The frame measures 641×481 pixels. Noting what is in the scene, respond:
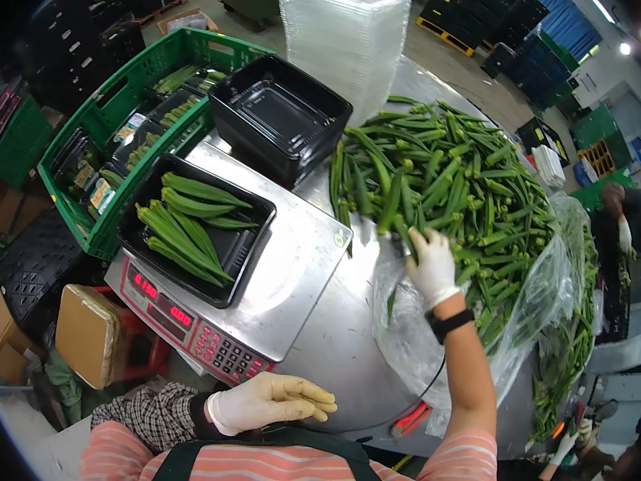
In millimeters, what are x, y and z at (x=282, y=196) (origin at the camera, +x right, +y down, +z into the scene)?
(-56, -64, 354)

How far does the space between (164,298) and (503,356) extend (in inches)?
28.54

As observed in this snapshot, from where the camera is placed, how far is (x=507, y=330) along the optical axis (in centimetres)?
42.6

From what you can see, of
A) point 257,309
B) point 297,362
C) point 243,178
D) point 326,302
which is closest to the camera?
point 257,309

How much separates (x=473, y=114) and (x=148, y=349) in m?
1.627

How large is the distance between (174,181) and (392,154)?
39.6cm

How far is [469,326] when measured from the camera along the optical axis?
308mm

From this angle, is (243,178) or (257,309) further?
(243,178)

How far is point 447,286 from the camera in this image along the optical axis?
34.8 cm

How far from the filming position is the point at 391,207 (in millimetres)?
428

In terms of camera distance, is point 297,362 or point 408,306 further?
point 408,306

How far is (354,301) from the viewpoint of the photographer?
17.54 inches

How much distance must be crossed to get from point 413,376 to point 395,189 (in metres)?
0.363

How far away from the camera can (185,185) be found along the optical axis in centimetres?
28.7

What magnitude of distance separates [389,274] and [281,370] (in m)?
0.272

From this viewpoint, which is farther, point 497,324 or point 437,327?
point 497,324

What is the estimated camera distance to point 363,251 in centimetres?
47.6

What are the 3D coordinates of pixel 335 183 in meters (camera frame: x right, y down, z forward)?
(0.029, -0.112, 0.477)

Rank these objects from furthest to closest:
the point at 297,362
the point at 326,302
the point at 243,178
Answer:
the point at 326,302
the point at 297,362
the point at 243,178

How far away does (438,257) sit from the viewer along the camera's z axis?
0.365 meters

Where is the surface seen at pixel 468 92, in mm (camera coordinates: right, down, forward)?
(1597, -1639, 1961)

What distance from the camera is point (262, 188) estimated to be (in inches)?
13.75

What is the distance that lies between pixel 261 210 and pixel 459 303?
1.071 feet
